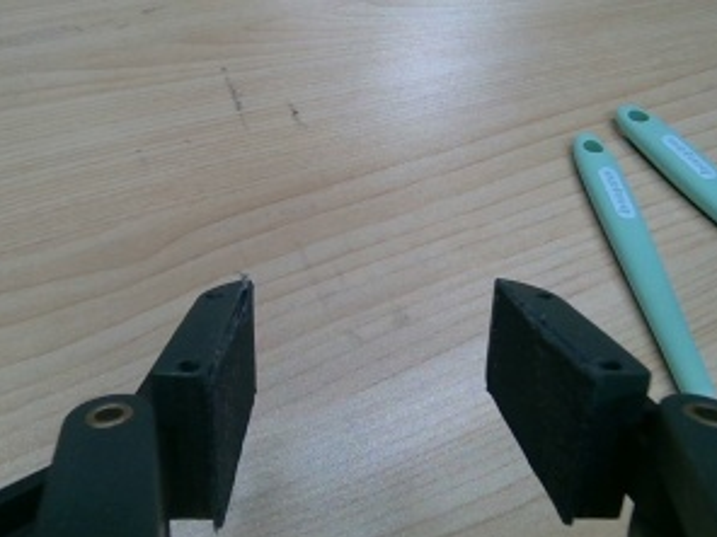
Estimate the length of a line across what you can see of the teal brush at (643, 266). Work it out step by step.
Real size ≈ 1.3 cm
Edge pixels: (625, 275), (660, 259)
Size in the image = √((660 - 625)² + (275 - 259)²) = 38 px
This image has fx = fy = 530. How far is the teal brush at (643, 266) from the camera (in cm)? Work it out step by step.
Depth = focal length × real size / size in the image = 530 × 1.3 / 38 = 18.1 cm
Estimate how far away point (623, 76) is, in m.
0.235
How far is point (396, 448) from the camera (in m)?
0.146
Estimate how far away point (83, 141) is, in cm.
20.5
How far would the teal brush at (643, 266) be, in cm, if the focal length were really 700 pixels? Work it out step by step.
Depth = focal length × real size / size in the image = 700 × 1.3 / 38 = 23.9 cm
